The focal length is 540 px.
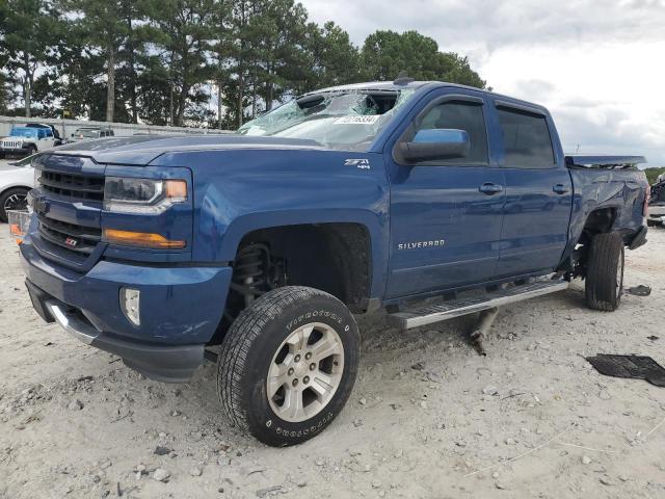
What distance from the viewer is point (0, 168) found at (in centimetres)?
907

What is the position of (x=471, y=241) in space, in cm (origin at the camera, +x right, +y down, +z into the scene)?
(94, -5, 367)

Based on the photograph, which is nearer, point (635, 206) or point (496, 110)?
point (496, 110)

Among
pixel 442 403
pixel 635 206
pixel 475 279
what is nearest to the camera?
pixel 442 403

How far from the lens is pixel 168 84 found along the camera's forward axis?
45656mm

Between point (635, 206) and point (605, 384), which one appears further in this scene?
point (635, 206)

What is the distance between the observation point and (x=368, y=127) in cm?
333

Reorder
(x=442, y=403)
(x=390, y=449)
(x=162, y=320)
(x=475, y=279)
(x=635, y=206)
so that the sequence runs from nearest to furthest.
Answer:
(x=162, y=320) < (x=390, y=449) < (x=442, y=403) < (x=475, y=279) < (x=635, y=206)

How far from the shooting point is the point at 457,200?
349cm

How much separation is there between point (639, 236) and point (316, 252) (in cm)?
430

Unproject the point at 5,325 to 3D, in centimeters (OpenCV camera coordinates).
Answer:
(-264, 62, 438)

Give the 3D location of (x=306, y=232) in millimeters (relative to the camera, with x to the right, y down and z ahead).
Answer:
(-155, -100, 3174)

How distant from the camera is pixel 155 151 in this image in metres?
2.47

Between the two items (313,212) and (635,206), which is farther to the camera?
(635,206)

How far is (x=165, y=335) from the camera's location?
2.43m

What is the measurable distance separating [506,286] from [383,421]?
6.38 ft

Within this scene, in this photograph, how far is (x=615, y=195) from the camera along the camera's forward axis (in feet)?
17.3

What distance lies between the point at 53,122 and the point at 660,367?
119 feet

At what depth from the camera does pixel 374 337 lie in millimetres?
4430

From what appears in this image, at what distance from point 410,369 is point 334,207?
1557 millimetres

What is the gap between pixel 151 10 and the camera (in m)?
37.6

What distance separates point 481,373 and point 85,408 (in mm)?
2546

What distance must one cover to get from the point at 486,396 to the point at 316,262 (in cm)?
137
